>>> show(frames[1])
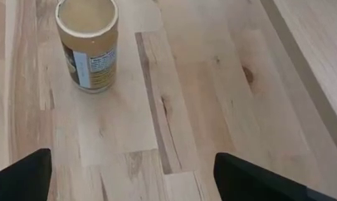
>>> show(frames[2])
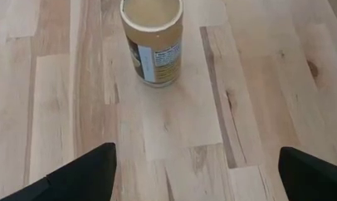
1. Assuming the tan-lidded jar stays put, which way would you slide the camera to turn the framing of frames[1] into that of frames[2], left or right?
left
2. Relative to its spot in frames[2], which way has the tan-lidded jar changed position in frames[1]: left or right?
left
